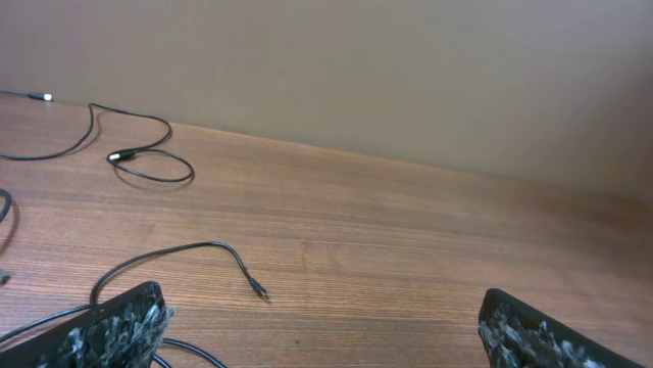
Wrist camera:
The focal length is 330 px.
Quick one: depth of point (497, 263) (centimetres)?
Depth: 44.9 centimetres.
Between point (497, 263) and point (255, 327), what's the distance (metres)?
My estimate is 0.339 metres.
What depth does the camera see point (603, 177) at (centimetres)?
Its depth is about 78.5 centimetres.
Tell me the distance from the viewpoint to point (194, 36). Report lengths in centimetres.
Looks like 51.7 centimetres.
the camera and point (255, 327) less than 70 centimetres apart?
yes
